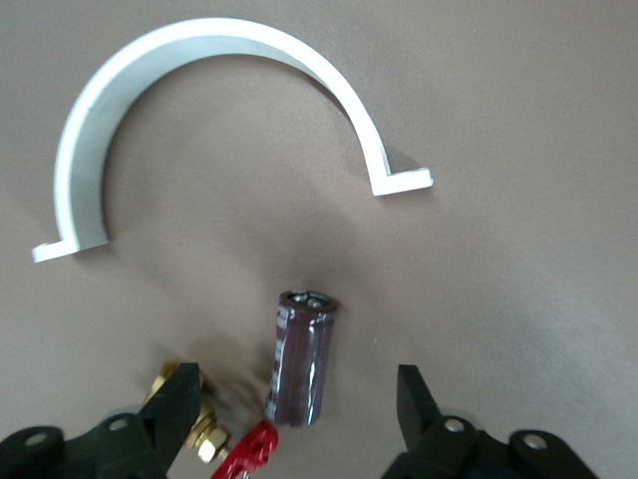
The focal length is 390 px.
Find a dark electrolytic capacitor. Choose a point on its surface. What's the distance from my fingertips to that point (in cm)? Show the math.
Where the fingertips would meet: pixel (297, 389), depth ≈ 16.4 cm
Dark electrolytic capacitor: pixel (306, 311), depth ≈ 18.1 cm
Forward = object depth - fingertip depth = 18.1 - 16.4 = 1.7 cm
Right of the fingertips ≈ 0.3 cm
Down from the fingertips ≈ -3.0 cm
Distance = sqrt(forward^2 + right^2 + down^2) = sqrt(1.7^2 + 0.3^2 + (-3.0)^2) = 3.5 cm
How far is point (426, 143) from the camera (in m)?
0.19
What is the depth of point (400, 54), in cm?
18.1
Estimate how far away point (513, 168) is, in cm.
18.3
